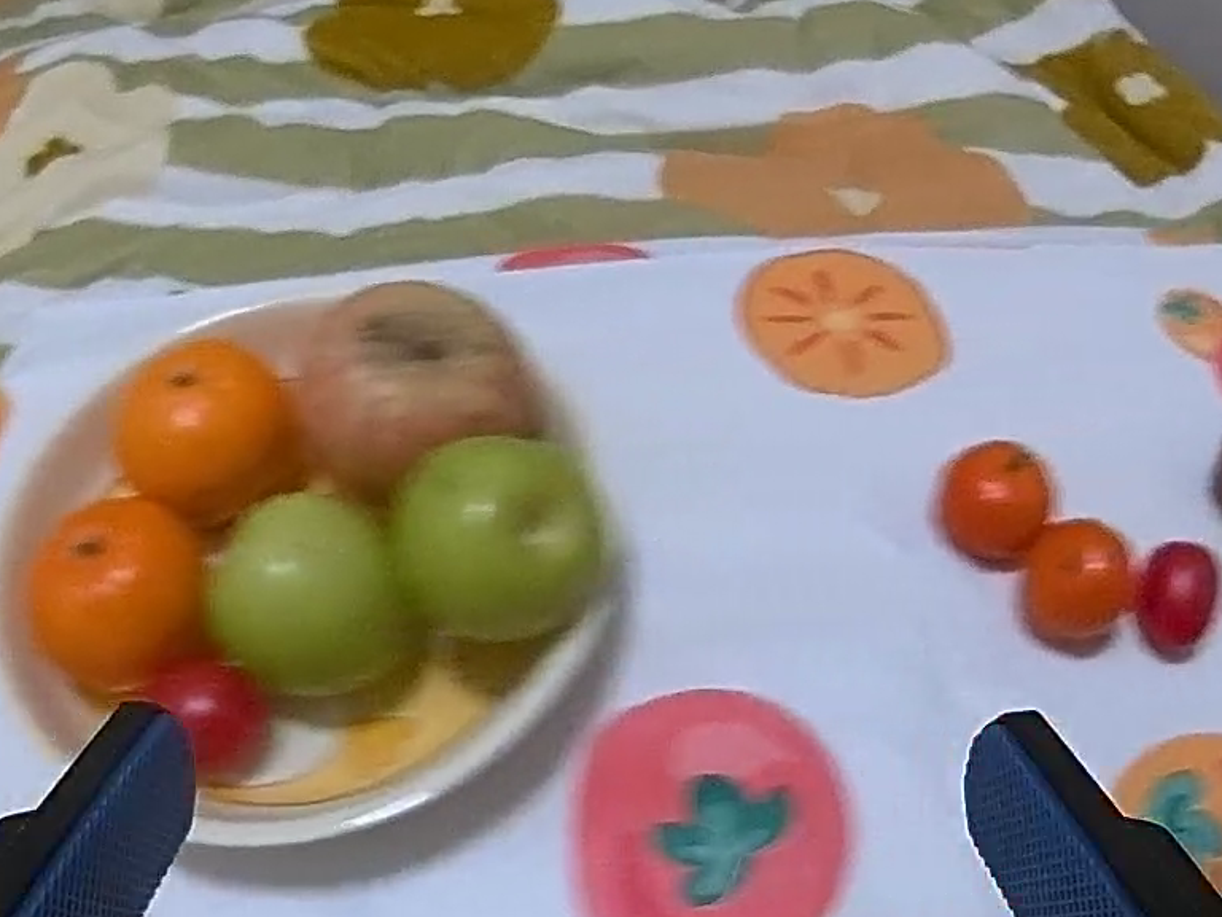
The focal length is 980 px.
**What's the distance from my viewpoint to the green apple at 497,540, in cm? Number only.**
23.1

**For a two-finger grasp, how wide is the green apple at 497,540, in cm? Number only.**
5.3

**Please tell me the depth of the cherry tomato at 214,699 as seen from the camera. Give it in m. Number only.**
0.239

